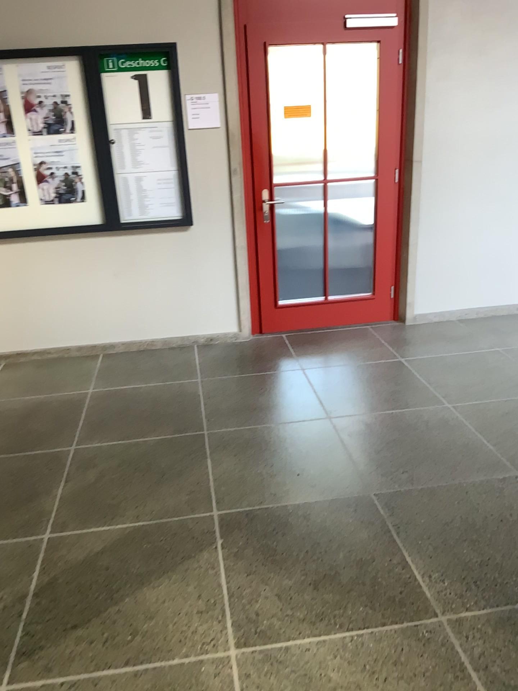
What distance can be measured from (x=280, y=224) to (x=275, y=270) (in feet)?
1.11

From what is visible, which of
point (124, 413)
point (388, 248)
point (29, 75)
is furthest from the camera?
point (388, 248)

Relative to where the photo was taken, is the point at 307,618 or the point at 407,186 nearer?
the point at 307,618

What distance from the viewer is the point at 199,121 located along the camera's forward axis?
3799 mm

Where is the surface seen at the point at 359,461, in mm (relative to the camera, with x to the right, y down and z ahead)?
(467, 558, 2732)

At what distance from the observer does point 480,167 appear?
4.19m

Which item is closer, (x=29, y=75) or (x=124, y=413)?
(x=124, y=413)

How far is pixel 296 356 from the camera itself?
157 inches

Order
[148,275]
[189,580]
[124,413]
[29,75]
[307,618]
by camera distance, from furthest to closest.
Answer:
[148,275] → [29,75] → [124,413] → [189,580] → [307,618]

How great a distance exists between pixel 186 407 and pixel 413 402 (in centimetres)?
130

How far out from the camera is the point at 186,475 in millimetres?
2691

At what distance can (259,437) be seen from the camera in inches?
118

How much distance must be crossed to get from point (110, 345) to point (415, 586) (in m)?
2.89

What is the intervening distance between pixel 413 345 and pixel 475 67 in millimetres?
1950

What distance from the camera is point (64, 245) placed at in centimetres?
394

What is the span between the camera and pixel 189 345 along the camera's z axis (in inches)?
167

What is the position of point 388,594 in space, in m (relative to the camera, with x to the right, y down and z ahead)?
(0.44, 0.85, 1.97)

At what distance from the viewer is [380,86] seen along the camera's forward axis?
13.0 feet

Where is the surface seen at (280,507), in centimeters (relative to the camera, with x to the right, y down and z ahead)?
(9, 69, 244)

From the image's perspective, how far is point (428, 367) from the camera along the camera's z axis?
3717 millimetres

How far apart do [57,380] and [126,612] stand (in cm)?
215

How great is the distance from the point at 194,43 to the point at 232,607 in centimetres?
327
